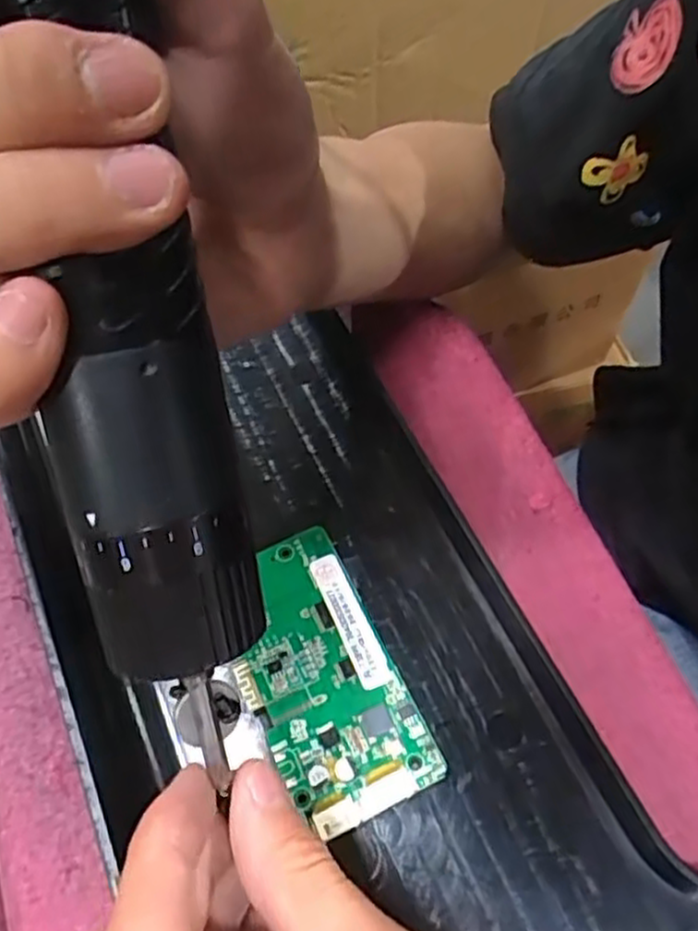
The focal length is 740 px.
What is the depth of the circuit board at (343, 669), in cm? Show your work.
Endpoints: (260, 552), (393, 806)
Actual size ≈ 9.6 cm
Size in pixels = √((393 − 260)² + (806 − 552)²) = 287 px
Distance from the camera = focal length × actual size ÷ size in pixels = 740 × 9.6 ÷ 287 = 24.8 cm
